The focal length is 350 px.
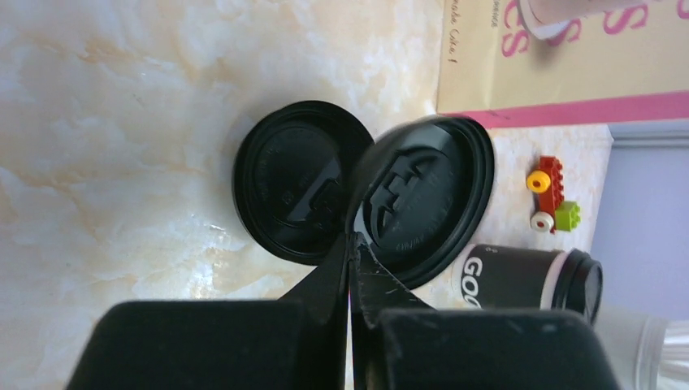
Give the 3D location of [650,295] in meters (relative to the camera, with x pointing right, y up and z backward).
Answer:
(0.607, -0.203, -0.701)

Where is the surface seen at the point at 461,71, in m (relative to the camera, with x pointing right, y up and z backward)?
(0.097, 0.109, -0.306)

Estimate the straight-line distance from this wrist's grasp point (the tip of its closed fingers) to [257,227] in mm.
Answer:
62

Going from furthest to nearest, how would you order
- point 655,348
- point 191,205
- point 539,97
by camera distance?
point 655,348
point 539,97
point 191,205

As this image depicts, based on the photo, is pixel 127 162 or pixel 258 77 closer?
pixel 127 162

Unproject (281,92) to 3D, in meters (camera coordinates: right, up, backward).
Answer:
(-0.042, 0.063, -0.216)

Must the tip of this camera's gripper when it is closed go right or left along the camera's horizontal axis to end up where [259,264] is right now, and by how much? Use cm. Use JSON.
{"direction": "left", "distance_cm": 5.6}

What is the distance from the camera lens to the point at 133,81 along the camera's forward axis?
163 mm

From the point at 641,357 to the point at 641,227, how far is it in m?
0.43

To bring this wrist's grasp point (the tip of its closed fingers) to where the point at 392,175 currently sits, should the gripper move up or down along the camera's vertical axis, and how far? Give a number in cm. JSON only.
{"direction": "up", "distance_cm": 2.9}

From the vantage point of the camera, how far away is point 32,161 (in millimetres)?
142

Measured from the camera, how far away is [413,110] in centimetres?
30.3

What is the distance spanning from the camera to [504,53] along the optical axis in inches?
10.88

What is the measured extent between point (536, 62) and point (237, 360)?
0.964 ft

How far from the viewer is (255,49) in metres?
0.20

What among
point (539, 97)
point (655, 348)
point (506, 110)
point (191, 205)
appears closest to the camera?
point (191, 205)

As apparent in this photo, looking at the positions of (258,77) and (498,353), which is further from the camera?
(258,77)

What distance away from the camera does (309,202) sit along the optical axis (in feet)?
0.67

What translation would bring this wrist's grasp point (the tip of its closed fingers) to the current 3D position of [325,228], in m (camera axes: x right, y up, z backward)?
(-0.014, 0.000, -0.054)

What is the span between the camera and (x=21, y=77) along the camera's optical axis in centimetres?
13.8

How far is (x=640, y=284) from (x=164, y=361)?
37.00 inches

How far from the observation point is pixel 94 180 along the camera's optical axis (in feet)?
0.51

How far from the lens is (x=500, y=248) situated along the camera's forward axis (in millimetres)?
355

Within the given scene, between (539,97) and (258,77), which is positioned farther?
(539,97)

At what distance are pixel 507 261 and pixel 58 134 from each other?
1.121ft

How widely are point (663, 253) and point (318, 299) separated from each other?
91.3cm

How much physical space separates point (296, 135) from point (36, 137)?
0.11m
